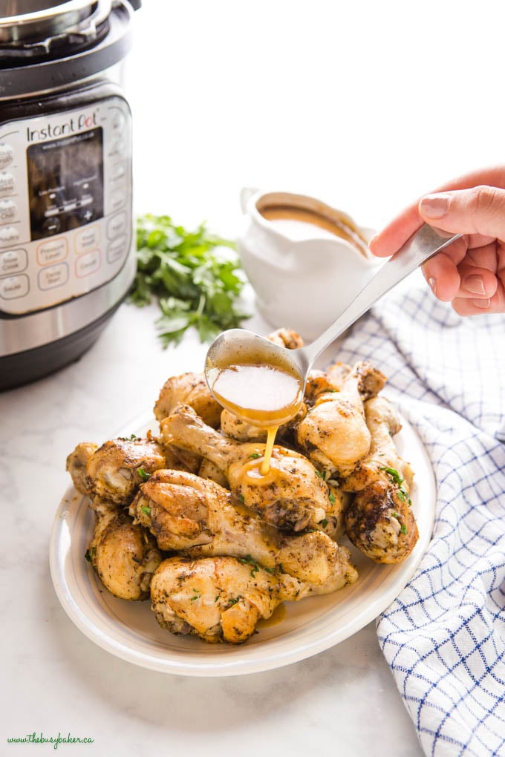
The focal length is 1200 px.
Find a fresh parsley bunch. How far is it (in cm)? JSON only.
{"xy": [187, 277], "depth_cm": 91.5}
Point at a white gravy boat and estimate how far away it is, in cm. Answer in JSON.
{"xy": [301, 259], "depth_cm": 82.7}
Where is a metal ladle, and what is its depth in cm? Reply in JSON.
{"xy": [359, 305], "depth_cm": 68.0}
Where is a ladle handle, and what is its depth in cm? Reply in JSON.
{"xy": [384, 282], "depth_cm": 68.0}
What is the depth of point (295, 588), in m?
0.635
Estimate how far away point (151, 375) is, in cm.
84.4
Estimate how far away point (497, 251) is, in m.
0.785
